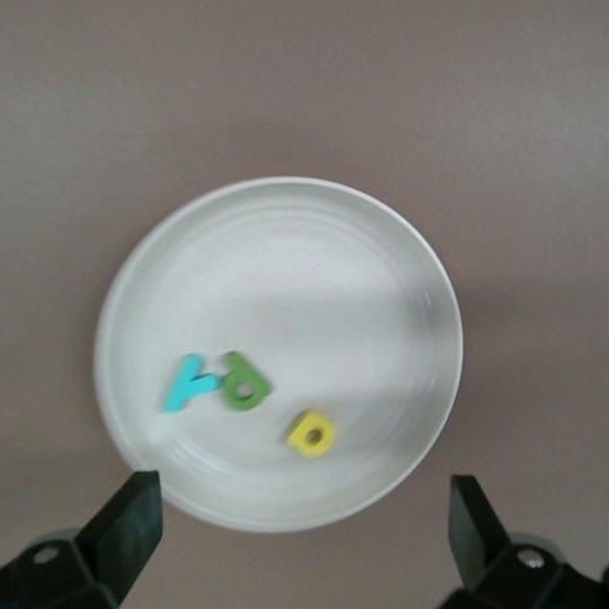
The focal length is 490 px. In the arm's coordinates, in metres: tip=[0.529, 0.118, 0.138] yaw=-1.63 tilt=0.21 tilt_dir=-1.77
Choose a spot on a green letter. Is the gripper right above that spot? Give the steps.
Green letter: pixel (244, 382)
Where the gripper would land: (277, 378)
Error right in the image ≈ -0.019 m
Error up in the image ≈ -0.001 m
Image right, in the arm's axes = (cos(yaw), sin(yaw)) = (cos(-1.63), sin(-1.63)) = (-0.059, -0.998)
Image up, in the arm's axes = (-sin(yaw), cos(yaw)) = (0.998, -0.059)
Move = error right × image right + error up × image up = -0.019 × (-0.059, -0.998) + (-0.001) × (0.998, -0.059) = (0.000, 0.019) m
New position = tip + move = (0.529, 0.118) + (0.000, 0.019) = (0.529, 0.137) m
Length of the move = √(0.000² + 0.019²) = 0.019 m
Lined up (within 0.02 m)? 0.019 < 0.02, so yes
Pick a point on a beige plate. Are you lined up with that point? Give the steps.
Beige plate: pixel (289, 281)
Where the gripper would land: (277, 378)
Error right in the image ≈ 0.009 m
Error up in the image ≈ 0.057 m
Image right, in the arm's axes = (cos(yaw), sin(yaw)) = (cos(-1.63), sin(-1.63)) = (-0.059, -0.998)
Image up, in the arm's axes = (-sin(yaw), cos(yaw)) = (0.998, -0.059)
Move = error right × image right + error up × image up = 0.009 × (-0.059, -0.998) + 0.057 × (0.998, -0.059) = (0.056, -0.012) m
New position = tip + move = (0.529, 0.118) + (0.056, -0.012) = (0.585, 0.106) m
Length of the move = √(0.056² + (-0.012)²) = 0.057 m
Lined up (within 0.02 m)? 0.057 ≥ 0.02, so no
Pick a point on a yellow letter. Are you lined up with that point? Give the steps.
Yellow letter: pixel (311, 433)
Where the gripper would land: (277, 378)
Error right in the image ≈ 0.019 m
Error up in the image ≈ -0.037 m
Image right, in the arm's axes = (cos(yaw), sin(yaw)) = (cos(-1.63), sin(-1.63)) = (-0.059, -0.998)
Image up, in the arm's axes = (-sin(yaw), cos(yaw)) = (0.998, -0.059)
Move = error right × image right + error up × image up = 0.019 × (-0.059, -0.998) + (-0.037) × (0.998, -0.059) = (-0.038, -0.017) m
New position = tip + move = (0.529, 0.118) + (-0.038, -0.017) = (0.491, 0.101) m
Length of the move = √((-0.038)² + (-0.017)²) = 0.042 m
Lined up (within 0.02 m)? 0.042 ≥ 0.02, so no
